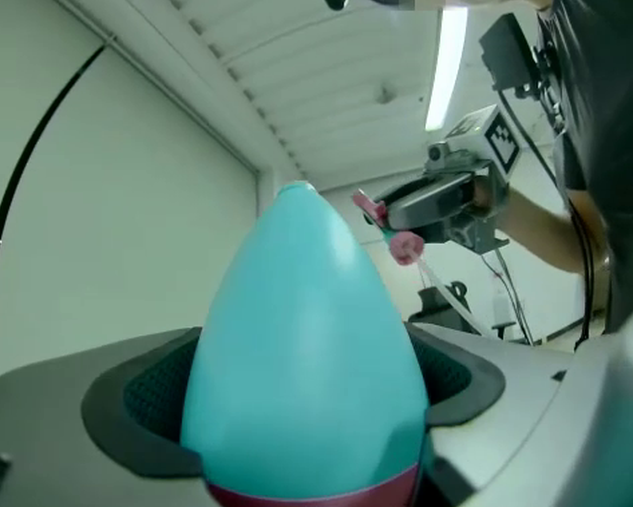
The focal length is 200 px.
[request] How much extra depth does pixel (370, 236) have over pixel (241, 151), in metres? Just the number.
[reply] 0.92
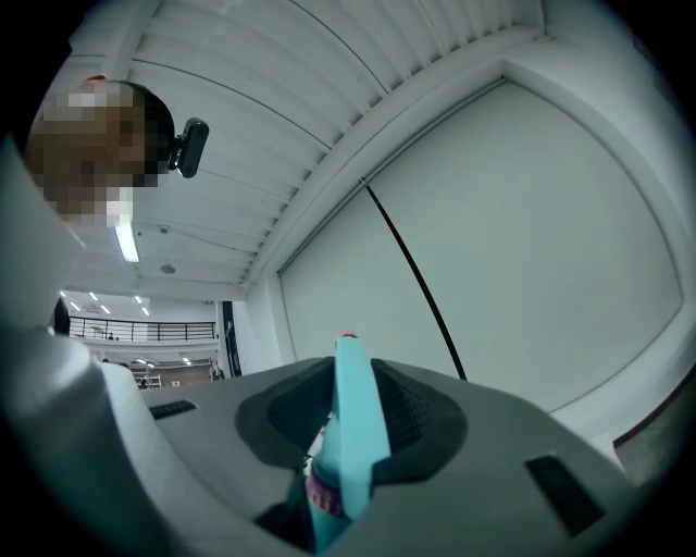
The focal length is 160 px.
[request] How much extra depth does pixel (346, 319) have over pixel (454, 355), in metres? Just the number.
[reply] 0.60
